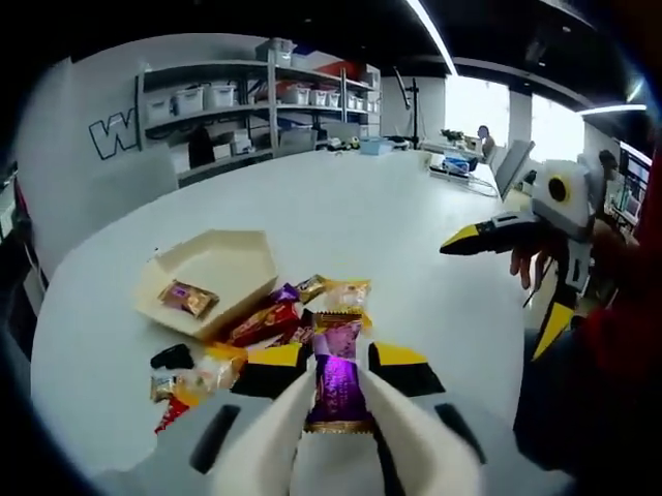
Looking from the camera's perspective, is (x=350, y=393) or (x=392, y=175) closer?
(x=350, y=393)

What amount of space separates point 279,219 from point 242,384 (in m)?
0.399

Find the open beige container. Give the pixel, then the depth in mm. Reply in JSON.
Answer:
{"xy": [230, 260], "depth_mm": 302}

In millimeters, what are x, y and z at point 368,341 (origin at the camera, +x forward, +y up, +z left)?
(196, -89, -32)

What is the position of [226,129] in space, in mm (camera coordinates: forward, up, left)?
(2194, 1490, 1371)

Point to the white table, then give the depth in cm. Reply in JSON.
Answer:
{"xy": [414, 227], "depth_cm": 39.6}

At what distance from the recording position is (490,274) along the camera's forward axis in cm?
26.7

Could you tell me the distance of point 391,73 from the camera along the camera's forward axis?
403.0cm

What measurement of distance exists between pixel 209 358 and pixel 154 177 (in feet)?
3.362

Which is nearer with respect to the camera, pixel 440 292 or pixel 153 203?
pixel 440 292

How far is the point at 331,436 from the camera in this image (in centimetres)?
11.8

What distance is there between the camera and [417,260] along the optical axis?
12.06 inches

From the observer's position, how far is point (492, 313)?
206 mm

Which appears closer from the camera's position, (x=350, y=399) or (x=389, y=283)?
(x=350, y=399)

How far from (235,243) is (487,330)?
37.1 centimetres

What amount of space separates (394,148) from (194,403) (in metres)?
1.802

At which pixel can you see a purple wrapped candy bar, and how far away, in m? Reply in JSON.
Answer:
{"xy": [335, 384], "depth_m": 0.099}

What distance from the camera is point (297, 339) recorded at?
0.597 feet

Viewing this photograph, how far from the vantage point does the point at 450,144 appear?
2.959 meters

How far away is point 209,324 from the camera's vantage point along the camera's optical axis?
17.1cm
